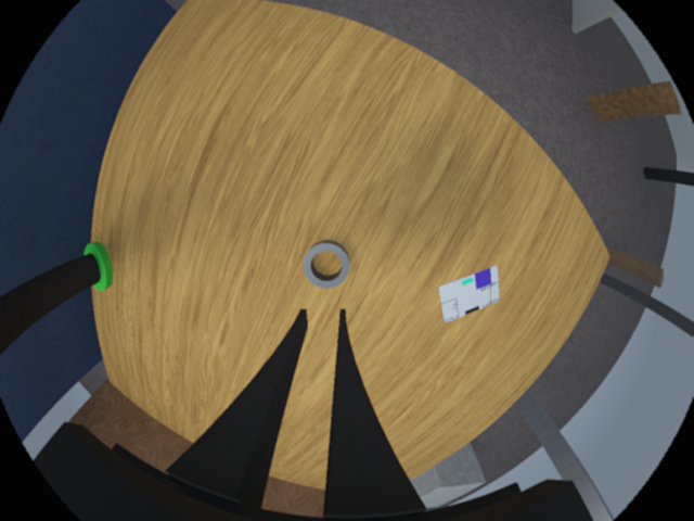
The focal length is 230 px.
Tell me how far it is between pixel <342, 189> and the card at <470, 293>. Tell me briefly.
Straight line: 20.0 centimetres.

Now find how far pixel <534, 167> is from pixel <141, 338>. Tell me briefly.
They're about 68.2 centimetres apart.

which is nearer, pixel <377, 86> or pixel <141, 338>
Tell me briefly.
That would be pixel <377, 86>.

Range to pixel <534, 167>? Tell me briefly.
Looks like 21.6 centimetres.

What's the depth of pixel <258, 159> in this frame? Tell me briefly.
It's 21.9 centimetres away.

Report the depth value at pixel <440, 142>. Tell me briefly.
21.4 centimetres.

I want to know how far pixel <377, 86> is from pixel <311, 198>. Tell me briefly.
I get 14.4 centimetres.

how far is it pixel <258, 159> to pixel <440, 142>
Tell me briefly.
I get 19.7 centimetres.

